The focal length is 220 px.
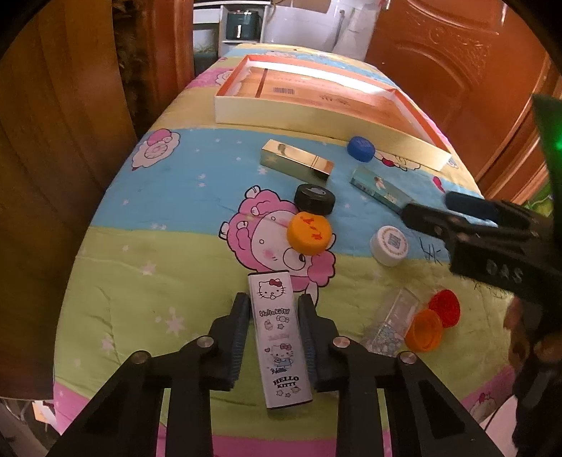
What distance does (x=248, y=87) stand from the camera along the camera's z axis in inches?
11.07

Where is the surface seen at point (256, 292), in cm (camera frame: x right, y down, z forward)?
(-1.4, 3.5, 11.9)

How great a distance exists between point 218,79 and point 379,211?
12.84 inches

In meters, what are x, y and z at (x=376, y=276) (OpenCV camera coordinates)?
(0.069, 0.034, 0.146)

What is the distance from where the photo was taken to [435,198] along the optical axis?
21.0cm

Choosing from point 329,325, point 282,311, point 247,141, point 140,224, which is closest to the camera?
point 329,325

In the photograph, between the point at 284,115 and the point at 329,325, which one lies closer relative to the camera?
the point at 329,325

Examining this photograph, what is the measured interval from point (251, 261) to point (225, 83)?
0.22 metres

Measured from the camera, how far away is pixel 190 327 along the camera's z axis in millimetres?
109

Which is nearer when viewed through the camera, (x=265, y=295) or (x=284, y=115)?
(x=265, y=295)

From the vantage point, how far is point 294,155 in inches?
6.94

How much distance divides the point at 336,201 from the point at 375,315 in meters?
0.09

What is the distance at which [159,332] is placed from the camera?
0.10 metres

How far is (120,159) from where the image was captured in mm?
188

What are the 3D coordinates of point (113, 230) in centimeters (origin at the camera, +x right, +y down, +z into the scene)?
(-12.5, -0.1, 13.1)

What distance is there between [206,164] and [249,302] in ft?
0.41

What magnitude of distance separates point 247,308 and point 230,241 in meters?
0.05

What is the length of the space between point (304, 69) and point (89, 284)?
1.462 feet

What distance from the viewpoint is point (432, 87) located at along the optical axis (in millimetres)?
561

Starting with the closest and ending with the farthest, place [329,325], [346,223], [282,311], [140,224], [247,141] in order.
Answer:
[329,325] → [282,311] → [140,224] → [346,223] → [247,141]

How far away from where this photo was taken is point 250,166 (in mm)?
185

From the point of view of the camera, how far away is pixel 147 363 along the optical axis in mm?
58

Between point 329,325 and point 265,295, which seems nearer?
point 329,325
